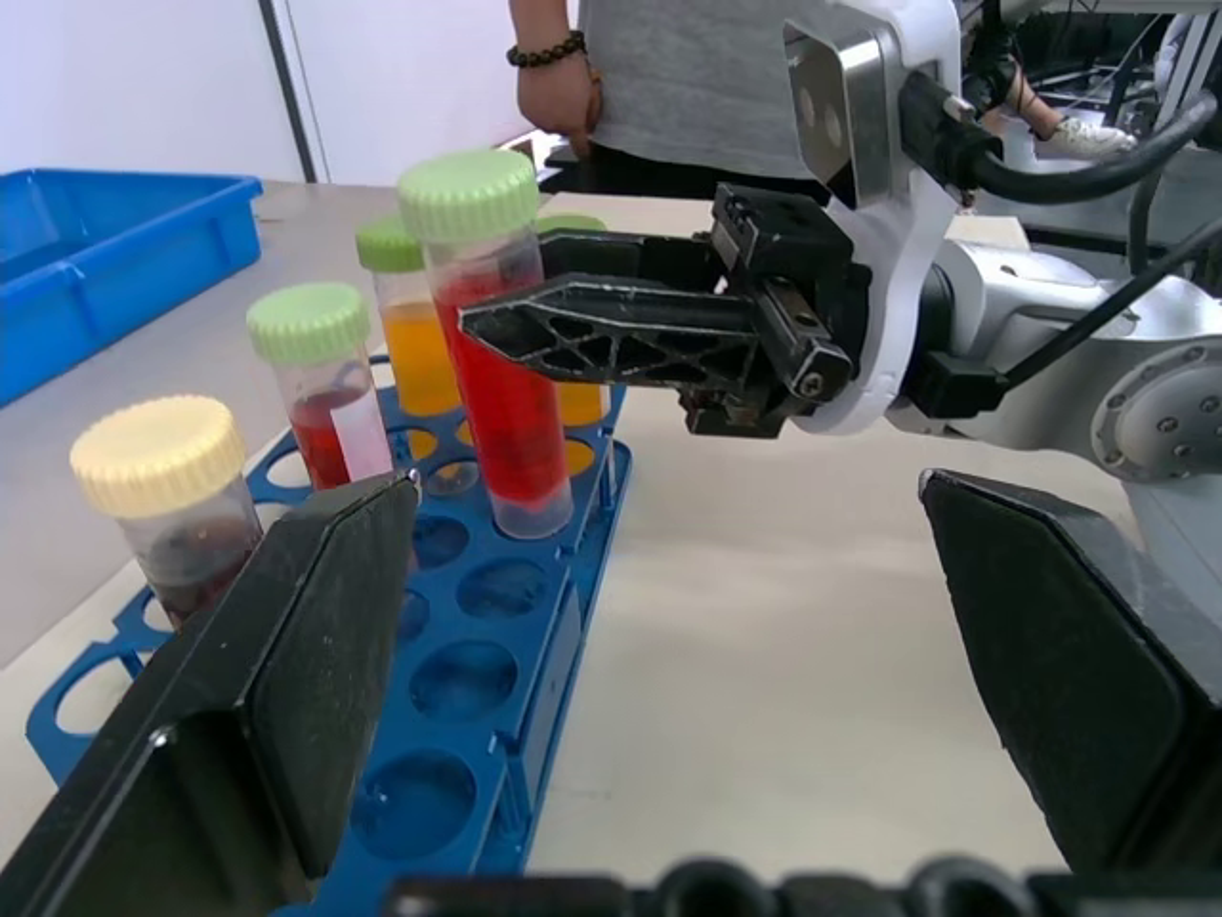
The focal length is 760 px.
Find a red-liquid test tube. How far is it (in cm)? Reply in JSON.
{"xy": [468, 205], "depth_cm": 18.2}
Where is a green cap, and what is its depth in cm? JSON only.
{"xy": [312, 323], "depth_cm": 21.3}
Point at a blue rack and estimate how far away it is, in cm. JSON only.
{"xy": [499, 610], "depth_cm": 23.0}
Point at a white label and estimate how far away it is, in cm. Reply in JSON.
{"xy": [358, 421], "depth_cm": 23.5}
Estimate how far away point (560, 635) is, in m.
0.227
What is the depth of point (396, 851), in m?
0.171
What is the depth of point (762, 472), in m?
0.340
